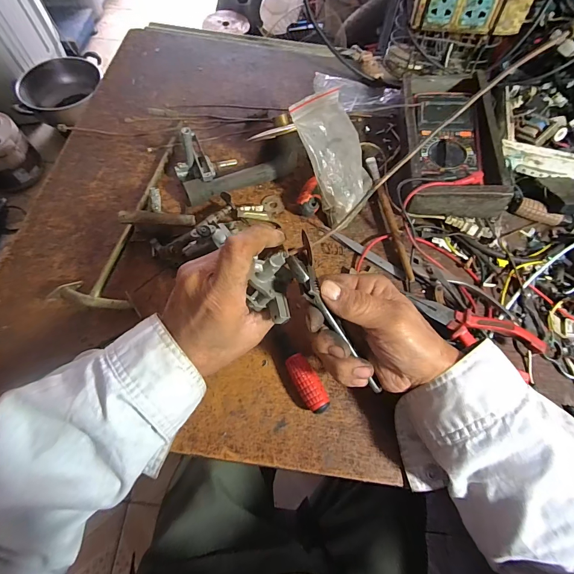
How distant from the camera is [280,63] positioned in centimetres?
54.4

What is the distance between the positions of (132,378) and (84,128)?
0.37 m

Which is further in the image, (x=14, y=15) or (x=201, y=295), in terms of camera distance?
(x=14, y=15)

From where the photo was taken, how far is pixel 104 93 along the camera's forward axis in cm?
48.0

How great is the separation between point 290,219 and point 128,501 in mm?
968

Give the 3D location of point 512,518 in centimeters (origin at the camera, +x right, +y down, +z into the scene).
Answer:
(17.0, 17.4, 25.8)

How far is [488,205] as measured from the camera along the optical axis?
399 mm

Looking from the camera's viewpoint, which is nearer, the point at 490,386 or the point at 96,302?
the point at 490,386

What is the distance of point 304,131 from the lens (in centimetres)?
35.2

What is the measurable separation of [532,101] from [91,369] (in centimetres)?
61.9

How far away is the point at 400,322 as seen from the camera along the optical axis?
0.25 m

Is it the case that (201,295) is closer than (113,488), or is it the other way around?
(201,295)

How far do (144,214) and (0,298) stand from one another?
171 millimetres

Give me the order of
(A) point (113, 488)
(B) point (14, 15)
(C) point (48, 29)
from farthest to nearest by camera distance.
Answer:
(C) point (48, 29) > (B) point (14, 15) > (A) point (113, 488)

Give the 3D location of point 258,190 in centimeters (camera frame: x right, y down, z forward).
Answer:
(-3.6, -12.2, 43.6)

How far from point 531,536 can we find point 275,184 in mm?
417

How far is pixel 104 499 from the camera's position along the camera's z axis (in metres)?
0.27

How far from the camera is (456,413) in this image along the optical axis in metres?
0.27

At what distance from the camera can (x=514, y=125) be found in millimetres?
460

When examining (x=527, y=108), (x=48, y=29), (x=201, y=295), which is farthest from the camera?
(x=48, y=29)

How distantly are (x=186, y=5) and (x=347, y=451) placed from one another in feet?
8.40

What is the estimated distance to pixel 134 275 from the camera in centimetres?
37.6

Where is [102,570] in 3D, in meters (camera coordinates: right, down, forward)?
(-0.488, 0.751, 0.909)
